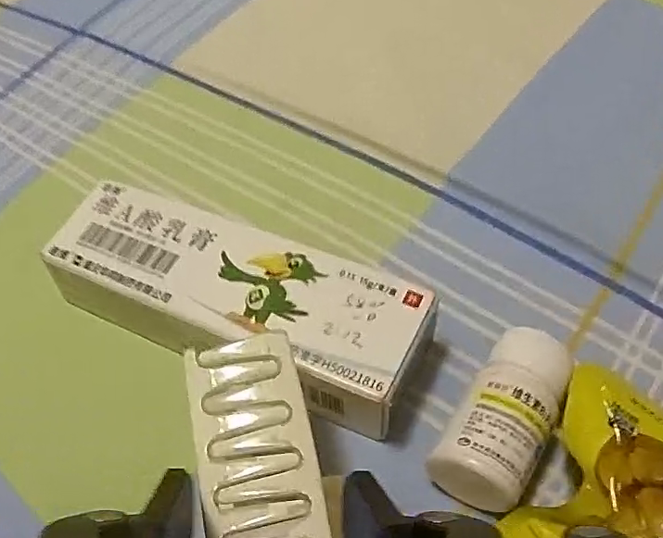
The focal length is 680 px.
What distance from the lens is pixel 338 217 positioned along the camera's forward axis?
0.818 ft

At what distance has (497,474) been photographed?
0.166 metres

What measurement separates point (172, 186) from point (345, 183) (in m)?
0.068

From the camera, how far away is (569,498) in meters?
0.183

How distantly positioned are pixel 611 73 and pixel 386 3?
0.369 ft

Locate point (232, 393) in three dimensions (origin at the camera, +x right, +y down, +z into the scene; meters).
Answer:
(-0.021, 0.026, 0.142)

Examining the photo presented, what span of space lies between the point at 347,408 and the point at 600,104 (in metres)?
0.173

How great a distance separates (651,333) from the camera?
0.210 meters

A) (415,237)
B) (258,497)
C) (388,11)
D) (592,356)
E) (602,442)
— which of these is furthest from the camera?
(388,11)

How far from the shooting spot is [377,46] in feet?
0.994

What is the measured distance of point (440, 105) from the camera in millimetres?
277

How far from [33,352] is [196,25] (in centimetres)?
18.7

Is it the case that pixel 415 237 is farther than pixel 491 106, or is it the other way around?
pixel 491 106

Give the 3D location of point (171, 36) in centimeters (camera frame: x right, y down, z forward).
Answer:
(-7.7, -11.7, 32.6)

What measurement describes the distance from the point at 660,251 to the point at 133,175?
20.4 centimetres

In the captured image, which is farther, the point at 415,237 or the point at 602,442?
the point at 415,237

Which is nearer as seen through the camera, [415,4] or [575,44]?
[575,44]

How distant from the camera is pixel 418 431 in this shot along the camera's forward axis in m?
0.199

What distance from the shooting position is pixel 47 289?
0.798ft

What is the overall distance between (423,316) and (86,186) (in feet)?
0.513

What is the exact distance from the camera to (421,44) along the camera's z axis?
0.986 feet

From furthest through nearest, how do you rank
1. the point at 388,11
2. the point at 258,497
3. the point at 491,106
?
1. the point at 388,11
2. the point at 491,106
3. the point at 258,497

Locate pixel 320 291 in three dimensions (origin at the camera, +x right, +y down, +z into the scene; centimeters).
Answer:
(-0.3, 0.6, 20.1)
